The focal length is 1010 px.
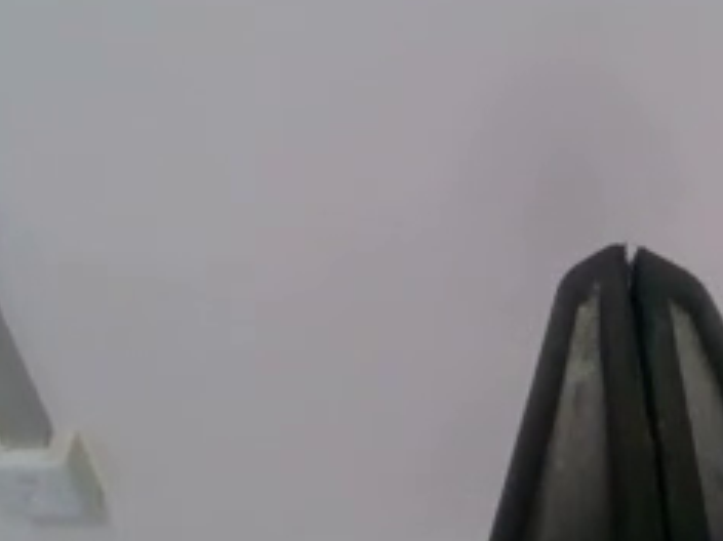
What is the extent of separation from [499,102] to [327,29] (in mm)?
97

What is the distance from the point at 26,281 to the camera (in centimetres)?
63.4

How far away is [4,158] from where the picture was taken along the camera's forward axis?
0.585 metres

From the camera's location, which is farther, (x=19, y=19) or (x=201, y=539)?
(x=201, y=539)

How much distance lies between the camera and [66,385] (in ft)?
2.245

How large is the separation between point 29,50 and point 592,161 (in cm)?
29.8

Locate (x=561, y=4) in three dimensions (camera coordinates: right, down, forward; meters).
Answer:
(0.102, -0.135, 0.505)

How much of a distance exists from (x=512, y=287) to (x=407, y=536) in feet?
0.834

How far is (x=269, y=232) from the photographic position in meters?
0.600

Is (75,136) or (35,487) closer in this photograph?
(75,136)

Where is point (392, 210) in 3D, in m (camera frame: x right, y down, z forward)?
(0.019, -0.034, 0.585)

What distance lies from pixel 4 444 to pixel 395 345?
0.882ft

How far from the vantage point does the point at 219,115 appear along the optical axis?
1.831 ft

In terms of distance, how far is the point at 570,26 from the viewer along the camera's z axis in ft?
1.680

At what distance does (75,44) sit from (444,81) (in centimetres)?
18.6

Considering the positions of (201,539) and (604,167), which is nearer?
(604,167)

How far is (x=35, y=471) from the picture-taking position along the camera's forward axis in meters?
0.705

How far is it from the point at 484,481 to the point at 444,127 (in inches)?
11.44

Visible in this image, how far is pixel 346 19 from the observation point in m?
0.521

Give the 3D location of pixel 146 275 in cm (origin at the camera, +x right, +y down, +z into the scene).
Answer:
(-12.5, 0.4, 62.4)

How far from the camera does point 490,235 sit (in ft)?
1.936
